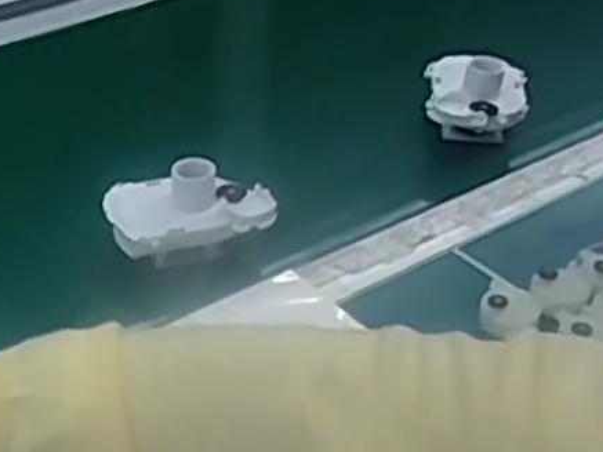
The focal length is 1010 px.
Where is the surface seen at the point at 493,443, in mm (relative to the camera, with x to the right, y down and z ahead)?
(59, 68, 322)

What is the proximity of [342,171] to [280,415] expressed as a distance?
634mm

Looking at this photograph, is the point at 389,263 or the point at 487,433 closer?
the point at 487,433

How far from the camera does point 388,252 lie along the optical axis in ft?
2.160

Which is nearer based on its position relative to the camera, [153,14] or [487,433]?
[487,433]

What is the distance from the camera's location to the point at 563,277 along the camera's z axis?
0.607 meters

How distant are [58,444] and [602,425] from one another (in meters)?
0.178

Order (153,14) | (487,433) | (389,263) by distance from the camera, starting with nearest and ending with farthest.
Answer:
(487,433)
(389,263)
(153,14)

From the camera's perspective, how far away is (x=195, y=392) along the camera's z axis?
0.347 m

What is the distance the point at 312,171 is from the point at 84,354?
0.678 m

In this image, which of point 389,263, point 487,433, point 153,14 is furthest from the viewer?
point 153,14

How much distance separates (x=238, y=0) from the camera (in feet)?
3.465

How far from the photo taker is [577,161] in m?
0.757

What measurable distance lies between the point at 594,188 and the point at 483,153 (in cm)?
9.4

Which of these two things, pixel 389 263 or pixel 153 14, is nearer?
pixel 389 263

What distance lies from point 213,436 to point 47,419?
0.059m

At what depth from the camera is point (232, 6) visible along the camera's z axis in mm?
1047

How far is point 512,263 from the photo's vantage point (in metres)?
0.672

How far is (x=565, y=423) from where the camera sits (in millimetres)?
309

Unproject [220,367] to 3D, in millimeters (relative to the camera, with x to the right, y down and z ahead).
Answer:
(-28, 50, 351)

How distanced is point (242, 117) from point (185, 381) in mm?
677

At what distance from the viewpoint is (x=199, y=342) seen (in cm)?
35.8

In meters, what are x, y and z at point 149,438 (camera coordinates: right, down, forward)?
(-0.053, 0.076, 0.350)
